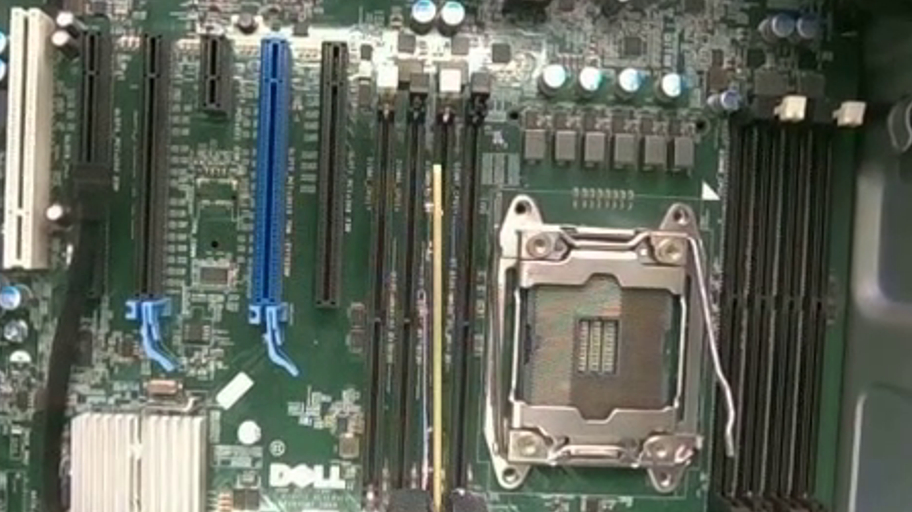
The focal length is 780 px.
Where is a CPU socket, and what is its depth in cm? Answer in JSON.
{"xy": [595, 340], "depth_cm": 27.1}
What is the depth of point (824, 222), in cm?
27.2
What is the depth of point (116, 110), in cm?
26.6
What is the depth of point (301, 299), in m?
0.271
